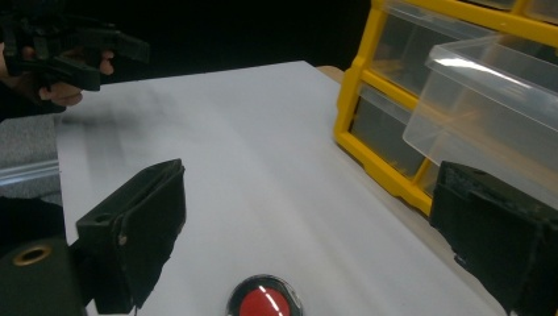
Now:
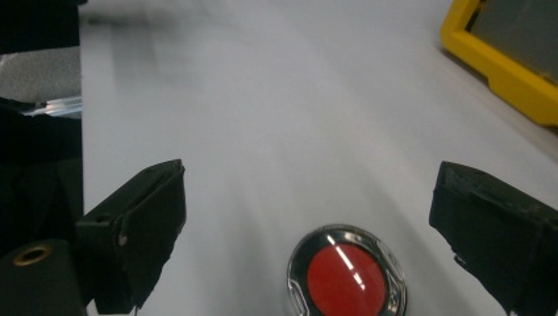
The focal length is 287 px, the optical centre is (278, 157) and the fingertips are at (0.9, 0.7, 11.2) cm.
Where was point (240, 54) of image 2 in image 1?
[189, 147]
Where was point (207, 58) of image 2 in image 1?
[164, 151]
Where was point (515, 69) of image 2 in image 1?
[376, 159]
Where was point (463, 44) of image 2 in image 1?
[347, 140]
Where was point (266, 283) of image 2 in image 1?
[210, 315]
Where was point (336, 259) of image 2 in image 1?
[260, 298]
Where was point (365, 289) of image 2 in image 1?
out of view
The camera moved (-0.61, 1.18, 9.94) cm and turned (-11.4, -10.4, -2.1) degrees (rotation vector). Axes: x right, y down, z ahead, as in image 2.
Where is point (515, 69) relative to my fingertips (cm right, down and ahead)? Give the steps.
Match in image 1: (376, 159)
Lens distortion: small
With the camera's turn undone = (376, 159) rotated by (11.4, 10.4, 2.1) degrees = (442, 104)
Shift in x = 442 - 515 = -73 px
Pixels from centre = 442 - 278 = 164 px
Depth = (focal length * move right - pixels from centre * move ahead) / shift = (287 * (-0.61) - 164 * 9.94) / (-73) = (-175.07 - 1630.16) / (-73) = -1805.23 / (-73) = 24.7 cm
Right of the camera ≈ 20.6 cm
Down from the camera ≈ -7.7 cm
Offset = (right, down, depth) - fingertips = (20.6, -7.7, 24.7) - (0.9, 0.7, 11.2) = (19.7, -8.4, 13.5) cm
Between the fingers? no
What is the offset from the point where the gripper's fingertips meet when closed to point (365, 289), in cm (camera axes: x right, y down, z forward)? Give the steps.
Match in image 1: out of view, so can't triangulate
Depth ≈ 14.5 cm
Right of the camera = (x - centre x) * depth / focal length = (365 - 278) * 14.5 / 287 = 4.4 cm
Down from the camera = (y - centre y) * depth / focal length = (289 - 157) * 14.5 / 287 = 6.7 cm
Offset = (right, down, depth) - fingertips = (4.4, 6.7, 14.5) - (0.9, 0.7, 11.2) = (3.5, 6.0, 3.3) cm
Between the fingers? no
